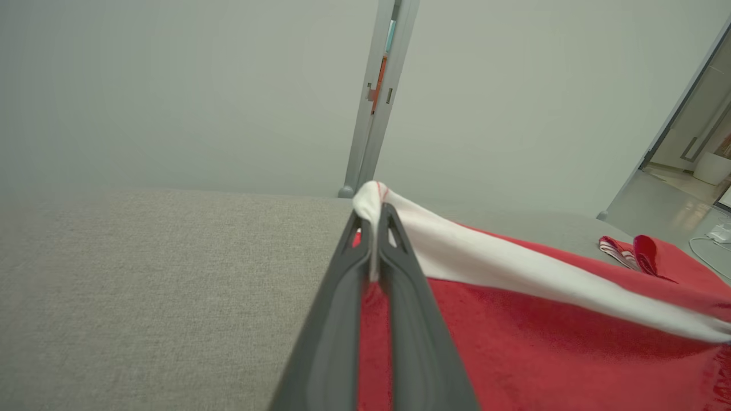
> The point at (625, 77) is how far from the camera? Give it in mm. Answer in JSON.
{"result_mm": 752}
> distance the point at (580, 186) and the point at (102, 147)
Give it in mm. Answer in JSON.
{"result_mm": 1336}
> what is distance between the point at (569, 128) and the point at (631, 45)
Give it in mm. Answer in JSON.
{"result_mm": 255}
